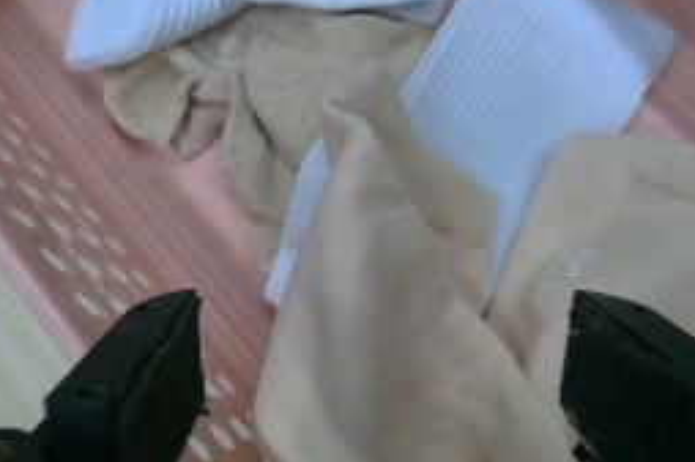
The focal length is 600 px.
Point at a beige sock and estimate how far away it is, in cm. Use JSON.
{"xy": [411, 438], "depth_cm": 15.7}
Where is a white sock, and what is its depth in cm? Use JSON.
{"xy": [151, 4], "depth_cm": 20.4}
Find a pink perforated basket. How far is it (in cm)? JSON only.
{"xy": [105, 222], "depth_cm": 20.7}
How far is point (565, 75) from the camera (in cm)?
19.6
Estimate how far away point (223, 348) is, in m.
0.21
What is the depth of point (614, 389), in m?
0.09
